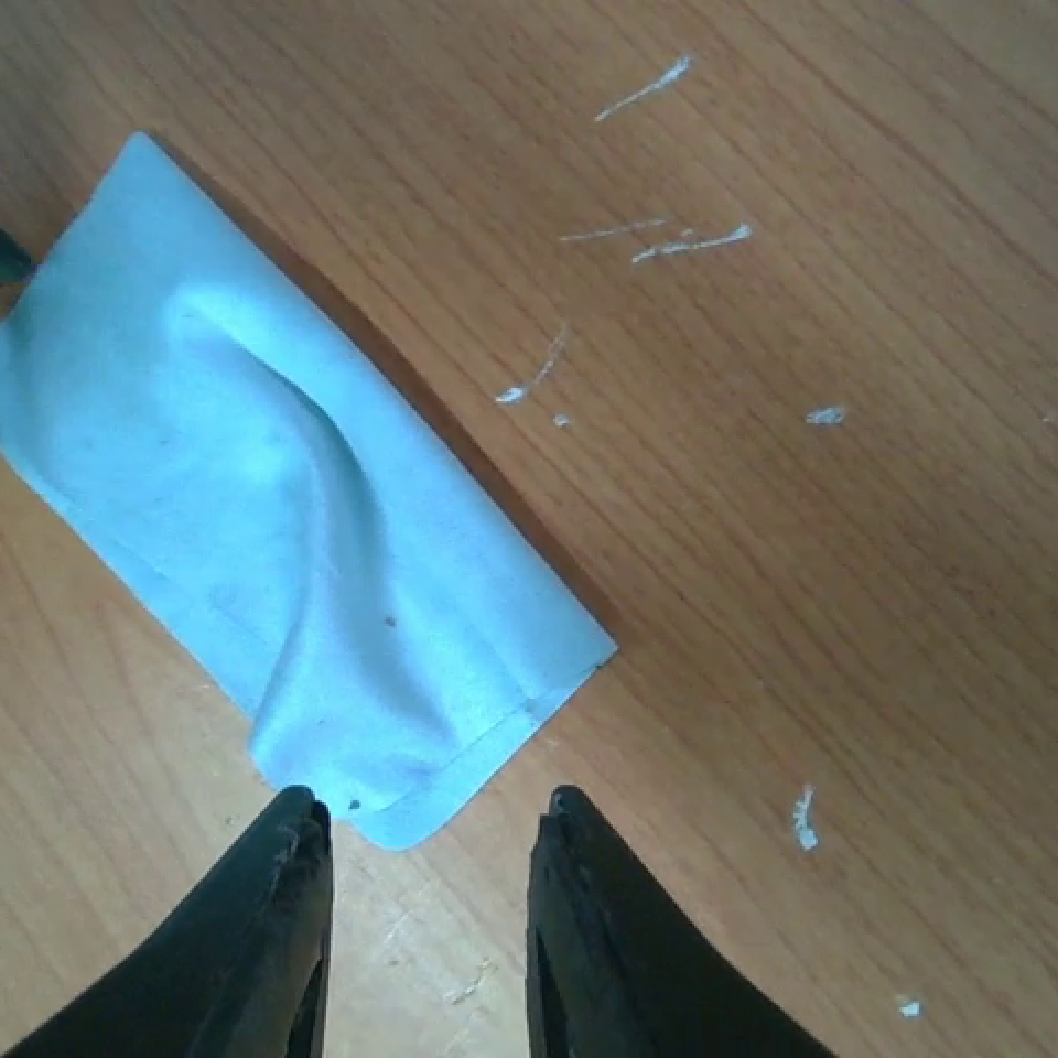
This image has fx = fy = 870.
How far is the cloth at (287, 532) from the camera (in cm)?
17.5
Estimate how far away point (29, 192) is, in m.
0.181
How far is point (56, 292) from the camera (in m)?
0.177
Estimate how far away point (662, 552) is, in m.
0.152
